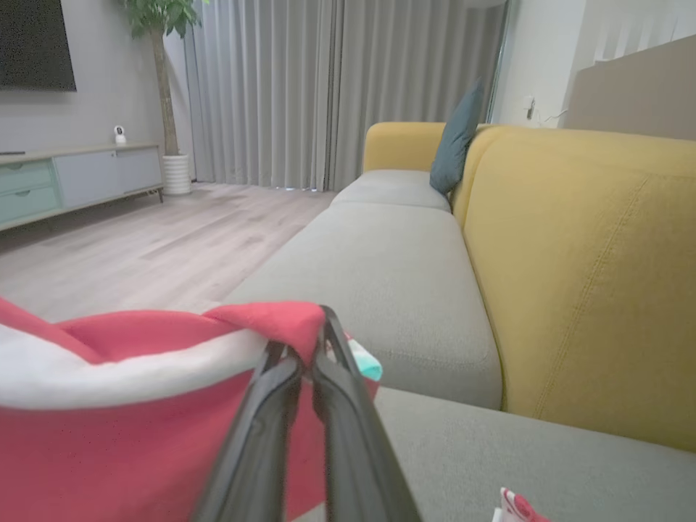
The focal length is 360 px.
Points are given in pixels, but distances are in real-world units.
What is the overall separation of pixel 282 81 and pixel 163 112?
1.19m

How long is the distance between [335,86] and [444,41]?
3.306 feet

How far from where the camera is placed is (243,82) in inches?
144.94

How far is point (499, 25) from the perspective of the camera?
3212 mm

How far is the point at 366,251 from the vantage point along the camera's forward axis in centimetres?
97.7

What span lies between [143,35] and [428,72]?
2.49 m

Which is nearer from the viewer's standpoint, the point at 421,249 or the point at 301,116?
the point at 421,249

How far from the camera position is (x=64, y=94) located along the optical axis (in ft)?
7.66

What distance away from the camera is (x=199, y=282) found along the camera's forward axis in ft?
5.22

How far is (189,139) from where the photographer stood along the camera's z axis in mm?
3910

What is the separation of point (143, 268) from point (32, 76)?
1.56 m

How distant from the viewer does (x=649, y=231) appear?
44.2 centimetres

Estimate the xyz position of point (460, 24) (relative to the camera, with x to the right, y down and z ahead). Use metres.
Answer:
(0.931, -1.989, 3.253)

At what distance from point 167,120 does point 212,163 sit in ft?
2.77

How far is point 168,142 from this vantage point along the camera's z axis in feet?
10.72

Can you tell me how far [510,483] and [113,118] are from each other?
3478 millimetres

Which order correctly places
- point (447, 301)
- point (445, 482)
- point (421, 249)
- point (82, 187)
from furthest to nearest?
point (82, 187)
point (421, 249)
point (447, 301)
point (445, 482)

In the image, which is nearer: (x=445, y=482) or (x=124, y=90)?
(x=445, y=482)

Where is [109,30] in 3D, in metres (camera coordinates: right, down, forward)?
(-1.841, -1.794, 2.639)

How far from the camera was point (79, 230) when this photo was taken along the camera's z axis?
221.4 cm

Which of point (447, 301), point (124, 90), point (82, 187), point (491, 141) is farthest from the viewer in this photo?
point (124, 90)

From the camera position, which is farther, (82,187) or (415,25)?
(415,25)

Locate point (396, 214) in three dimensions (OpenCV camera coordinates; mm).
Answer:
(182, -173, 1411)
